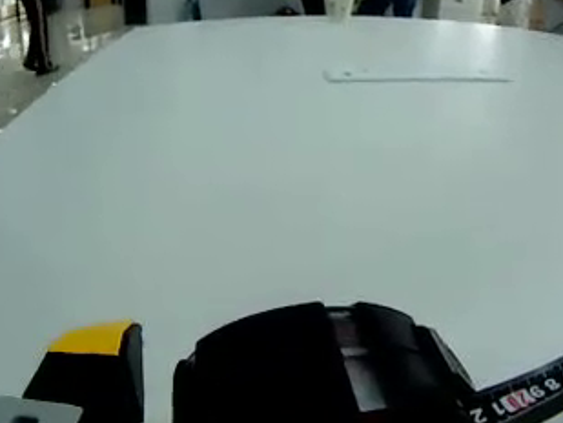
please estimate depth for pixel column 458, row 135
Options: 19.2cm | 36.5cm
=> 36.5cm
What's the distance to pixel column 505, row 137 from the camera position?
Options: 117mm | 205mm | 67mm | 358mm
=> 358mm
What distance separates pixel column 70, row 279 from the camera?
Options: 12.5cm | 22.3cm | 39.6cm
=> 22.3cm
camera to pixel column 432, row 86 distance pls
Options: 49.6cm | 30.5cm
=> 49.6cm
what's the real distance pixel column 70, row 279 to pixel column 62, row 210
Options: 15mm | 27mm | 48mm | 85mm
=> 85mm
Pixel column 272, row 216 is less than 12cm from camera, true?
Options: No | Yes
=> No
